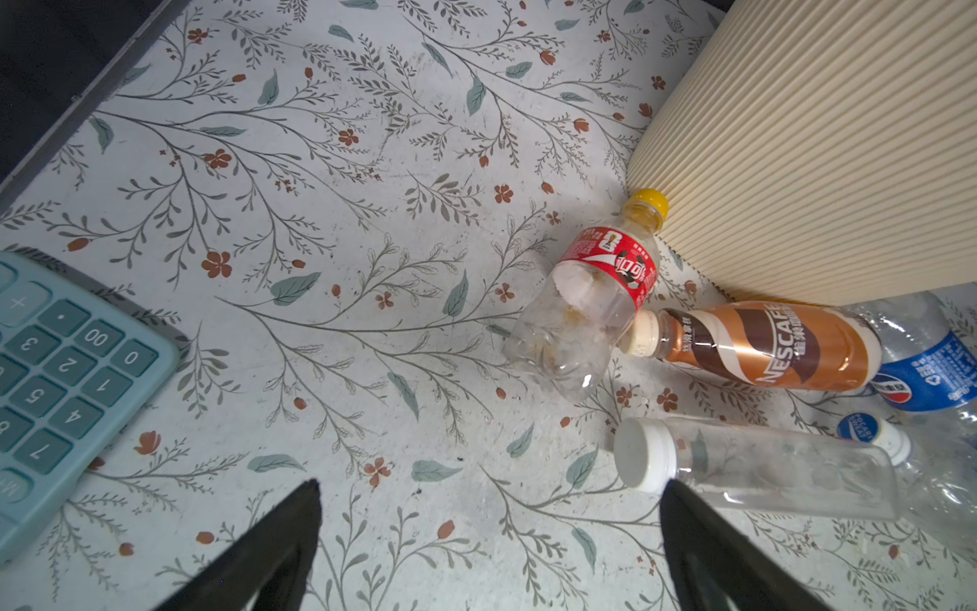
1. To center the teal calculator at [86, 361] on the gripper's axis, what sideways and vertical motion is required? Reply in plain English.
The alignment correction needed for the teal calculator at [86, 361] in the tool frame is 21.7 centimetres to the left and 2.1 centimetres down.
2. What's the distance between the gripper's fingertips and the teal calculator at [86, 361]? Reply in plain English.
The teal calculator at [86, 361] sits 23.7 centimetres from the gripper's fingertips.
